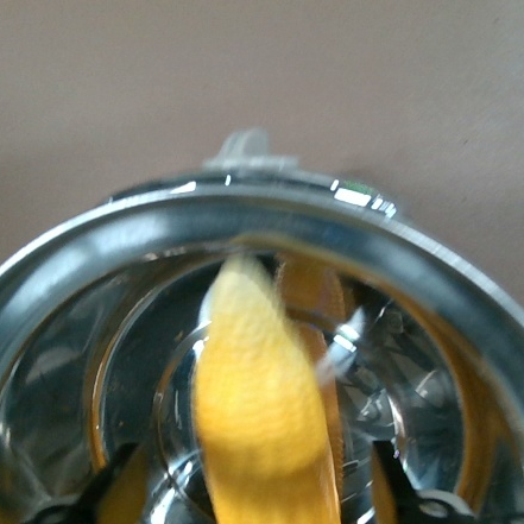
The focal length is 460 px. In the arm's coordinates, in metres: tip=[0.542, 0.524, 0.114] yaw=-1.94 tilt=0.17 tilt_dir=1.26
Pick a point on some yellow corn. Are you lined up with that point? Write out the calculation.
Yellow corn: pixel (263, 416)
Going straight down, the gripper lands at: (263, 445)
Error right in the picture: about 0.001 m
Error up in the picture: about 0.012 m
Picture right, in the arm's axes = (cos(yaw), sin(yaw)) = (cos(-1.94), sin(-1.94)) = (-0.361, -0.933)
Picture up, in the arm's axes = (-sin(yaw), cos(yaw)) = (0.933, -0.361)
Move = error right * picture right + error up * picture up = 0.001 * (-0.361, -0.933) + 0.012 * (0.933, -0.361) = (0.011, -0.005) m
New position = tip + move = (0.542, 0.524) + (0.011, -0.005) = (0.553, 0.519) m
Distance to move = sqrt(0.011^2 + (-0.005)^2) = 0.012 m
Lined up (within 0.02 m)? 0.012 < 0.02, so yes
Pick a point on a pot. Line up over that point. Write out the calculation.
Pot: pixel (61, 256)
Going straight down, the gripper lands at: (263, 445)
Error right in the picture: about -0.059 m
Error up in the picture: about 0.073 m
Picture right, in the arm's axes = (cos(yaw), sin(yaw)) = (cos(-1.94), sin(-1.94)) = (-0.361, -0.933)
Picture up, in the arm's axes = (-sin(yaw), cos(yaw)) = (0.933, -0.361)
Move = error right * picture right + error up * picture up = -0.059 * (-0.361, -0.933) + 0.073 * (0.933, -0.361) = (0.089, 0.029) m
New position = tip + move = (0.542, 0.524) + (0.089, 0.029) = (0.631, 0.553) m
Distance to move = sqrt(0.089^2 + 0.029^2) = 0.094 m
Lined up before moving (within 0.02 m)? 0.094 >= 0.02, so no
